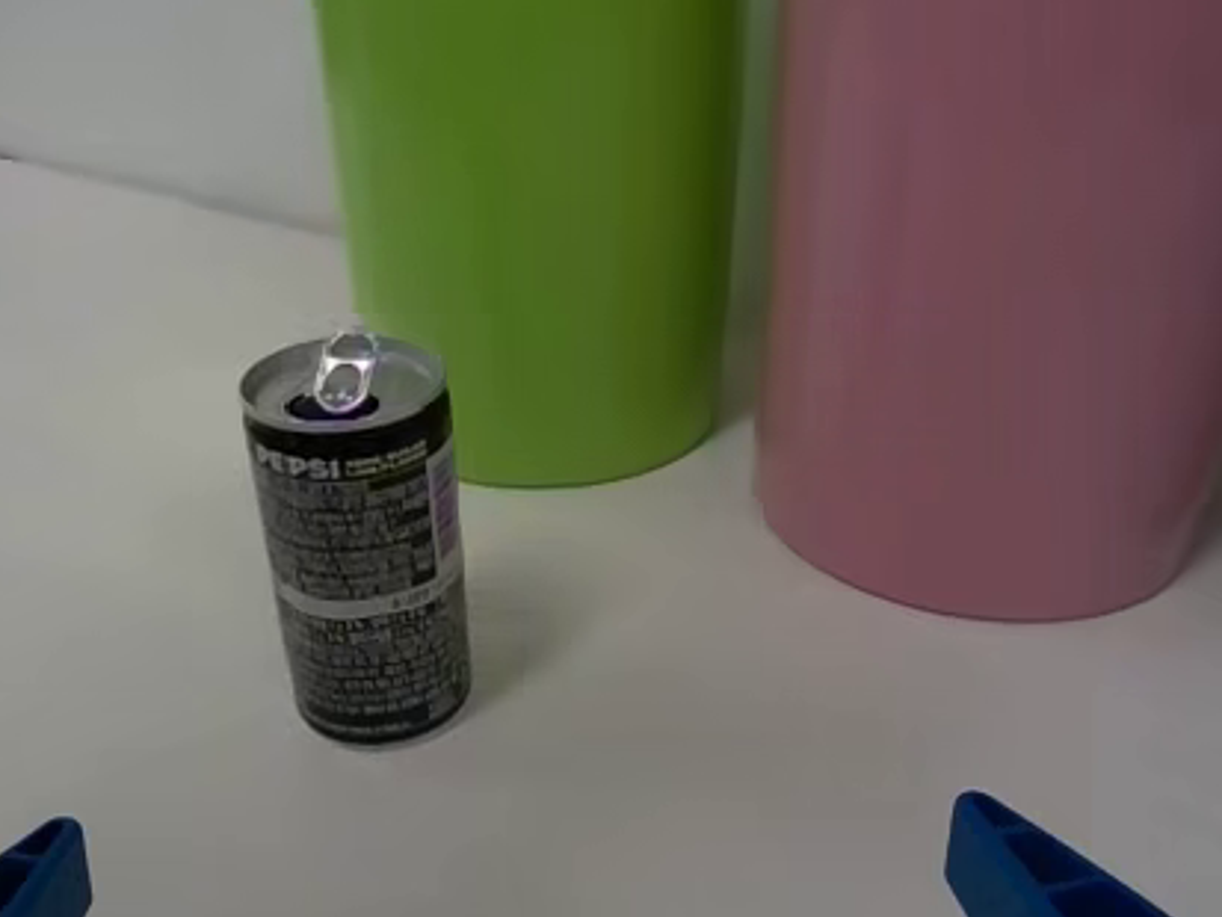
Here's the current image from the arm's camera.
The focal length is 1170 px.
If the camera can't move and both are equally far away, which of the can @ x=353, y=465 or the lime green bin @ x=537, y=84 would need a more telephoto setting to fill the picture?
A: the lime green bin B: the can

B: the can

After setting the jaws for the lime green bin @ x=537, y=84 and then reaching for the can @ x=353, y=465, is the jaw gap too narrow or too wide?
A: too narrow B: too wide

B: too wide

